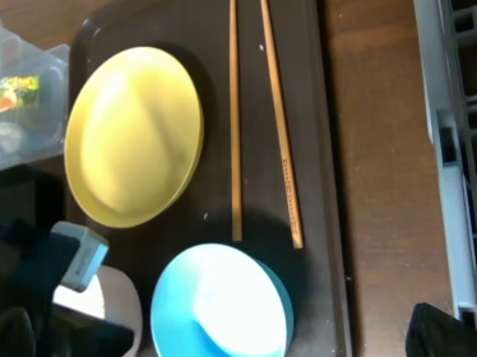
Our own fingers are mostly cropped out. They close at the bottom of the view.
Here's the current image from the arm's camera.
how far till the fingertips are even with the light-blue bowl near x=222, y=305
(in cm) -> approx. 21.3 centimetres
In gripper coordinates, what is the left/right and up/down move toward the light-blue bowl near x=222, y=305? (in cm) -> right 0.8 centimetres, then down 16.8 centimetres
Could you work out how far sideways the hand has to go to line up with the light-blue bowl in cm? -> right 0.8 centimetres
